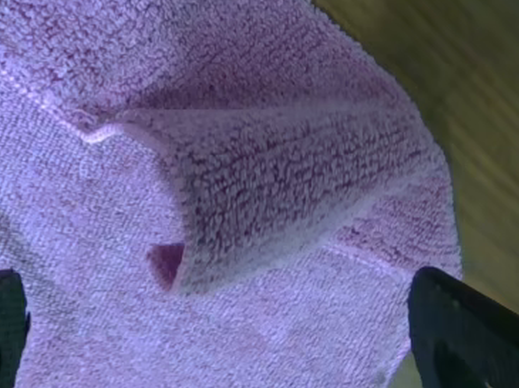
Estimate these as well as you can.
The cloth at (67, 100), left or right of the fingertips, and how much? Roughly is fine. 5 cm left, roughly.
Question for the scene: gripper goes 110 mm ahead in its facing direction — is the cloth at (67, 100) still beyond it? no
